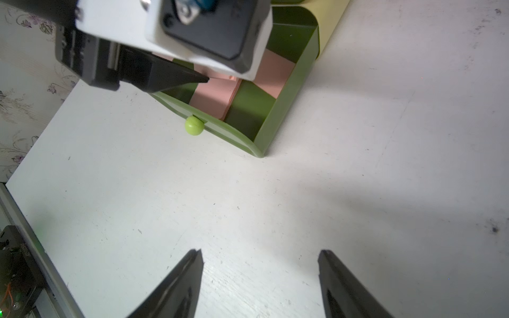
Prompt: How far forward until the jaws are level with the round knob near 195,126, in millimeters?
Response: Roughly 149 millimeters

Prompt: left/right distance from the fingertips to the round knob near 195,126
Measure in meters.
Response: 0.077 meters to the left

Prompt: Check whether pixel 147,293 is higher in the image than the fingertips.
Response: No

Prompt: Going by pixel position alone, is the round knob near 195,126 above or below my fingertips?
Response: Above

